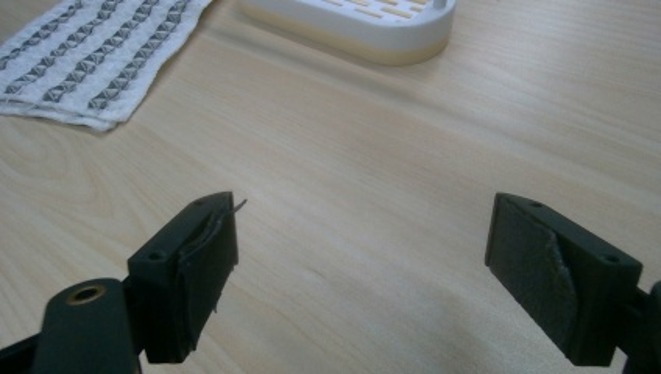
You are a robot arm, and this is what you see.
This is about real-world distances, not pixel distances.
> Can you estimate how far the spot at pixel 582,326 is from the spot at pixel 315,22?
~20.7 centimeters.
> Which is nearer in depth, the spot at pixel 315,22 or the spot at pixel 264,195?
The spot at pixel 264,195.
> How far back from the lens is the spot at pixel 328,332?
~12.4 centimeters.
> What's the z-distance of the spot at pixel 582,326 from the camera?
~6.6 centimeters.
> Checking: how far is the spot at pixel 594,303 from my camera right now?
~6.3 centimeters.
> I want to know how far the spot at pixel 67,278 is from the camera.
~14.9 centimeters.
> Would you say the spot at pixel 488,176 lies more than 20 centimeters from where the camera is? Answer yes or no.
No.
